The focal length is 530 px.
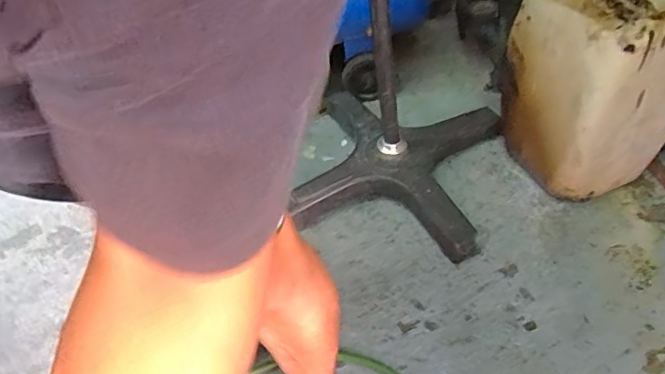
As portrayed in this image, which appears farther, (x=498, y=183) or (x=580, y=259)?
(x=498, y=183)

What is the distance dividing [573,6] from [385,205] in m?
0.577

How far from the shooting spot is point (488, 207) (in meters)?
1.194

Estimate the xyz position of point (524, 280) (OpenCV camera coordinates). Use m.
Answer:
(0.400, 0.194, 1.058)

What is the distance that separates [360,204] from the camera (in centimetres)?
125.9

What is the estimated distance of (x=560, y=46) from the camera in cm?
98.7

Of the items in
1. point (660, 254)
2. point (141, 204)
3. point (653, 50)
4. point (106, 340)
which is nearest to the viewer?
point (141, 204)

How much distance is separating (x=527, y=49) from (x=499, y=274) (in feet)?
1.583

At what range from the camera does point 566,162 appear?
106.6 centimetres

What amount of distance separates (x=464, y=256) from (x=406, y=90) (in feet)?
2.126

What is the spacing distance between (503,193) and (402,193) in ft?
0.816

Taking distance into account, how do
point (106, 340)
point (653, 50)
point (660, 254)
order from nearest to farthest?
1. point (106, 340)
2. point (653, 50)
3. point (660, 254)

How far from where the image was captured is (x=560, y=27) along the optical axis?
98.4cm

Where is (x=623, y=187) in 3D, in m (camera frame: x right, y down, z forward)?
(0.677, 0.001, 1.165)

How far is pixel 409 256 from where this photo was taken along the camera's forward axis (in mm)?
1132

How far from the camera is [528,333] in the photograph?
0.984 meters

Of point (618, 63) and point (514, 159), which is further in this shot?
point (514, 159)

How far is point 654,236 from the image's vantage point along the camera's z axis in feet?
3.575

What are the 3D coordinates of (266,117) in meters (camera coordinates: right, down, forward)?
(-0.024, -0.026, 0.197)

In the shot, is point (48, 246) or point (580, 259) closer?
point (580, 259)

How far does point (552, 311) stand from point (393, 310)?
1.042 ft

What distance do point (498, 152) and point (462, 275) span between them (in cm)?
38.2

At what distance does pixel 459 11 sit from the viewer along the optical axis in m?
1.749
